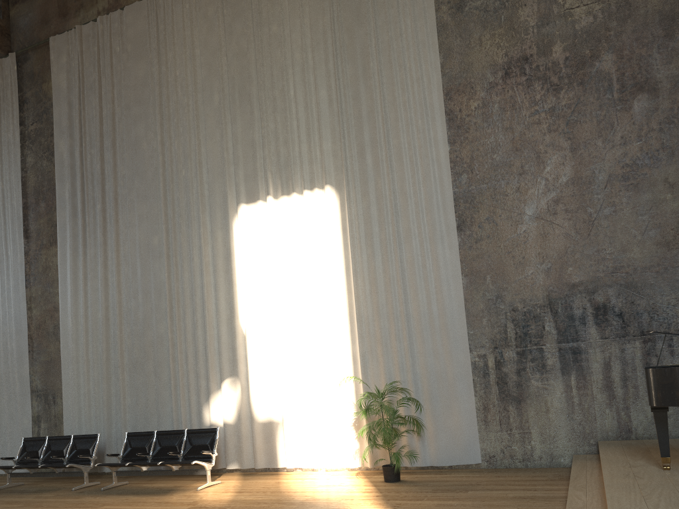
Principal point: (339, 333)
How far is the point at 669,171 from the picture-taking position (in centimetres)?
743

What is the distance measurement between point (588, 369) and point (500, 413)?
1.30m

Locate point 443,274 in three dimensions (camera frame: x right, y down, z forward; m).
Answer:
(1.49, -0.84, 8.33)

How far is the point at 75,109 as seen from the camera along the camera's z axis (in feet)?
37.0

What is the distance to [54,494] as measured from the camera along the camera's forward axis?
8999mm

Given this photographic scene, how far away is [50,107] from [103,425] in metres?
6.58

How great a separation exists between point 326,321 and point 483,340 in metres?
2.39

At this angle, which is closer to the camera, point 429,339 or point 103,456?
point 429,339

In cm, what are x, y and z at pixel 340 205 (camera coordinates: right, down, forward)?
(2, -198, 906)

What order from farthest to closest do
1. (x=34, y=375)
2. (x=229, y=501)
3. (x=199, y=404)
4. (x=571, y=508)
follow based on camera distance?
1. (x=34, y=375)
2. (x=199, y=404)
3. (x=229, y=501)
4. (x=571, y=508)

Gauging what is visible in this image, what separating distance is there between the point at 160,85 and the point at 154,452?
6.51 meters

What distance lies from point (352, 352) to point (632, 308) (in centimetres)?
389

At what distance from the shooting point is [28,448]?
1034 centimetres

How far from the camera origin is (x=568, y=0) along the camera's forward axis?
8.00m

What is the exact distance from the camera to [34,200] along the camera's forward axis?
39.0 ft

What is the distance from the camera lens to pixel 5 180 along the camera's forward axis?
11977mm

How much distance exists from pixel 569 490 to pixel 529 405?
8.09 feet

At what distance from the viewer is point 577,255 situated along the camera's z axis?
7.82 meters

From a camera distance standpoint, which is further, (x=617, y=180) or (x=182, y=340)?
(x=182, y=340)

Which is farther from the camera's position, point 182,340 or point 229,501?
point 182,340

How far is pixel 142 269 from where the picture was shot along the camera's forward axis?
412 inches

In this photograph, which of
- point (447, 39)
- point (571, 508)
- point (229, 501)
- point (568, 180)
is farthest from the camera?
point (447, 39)

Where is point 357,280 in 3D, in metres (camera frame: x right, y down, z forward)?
(0.28, -0.80, 8.85)
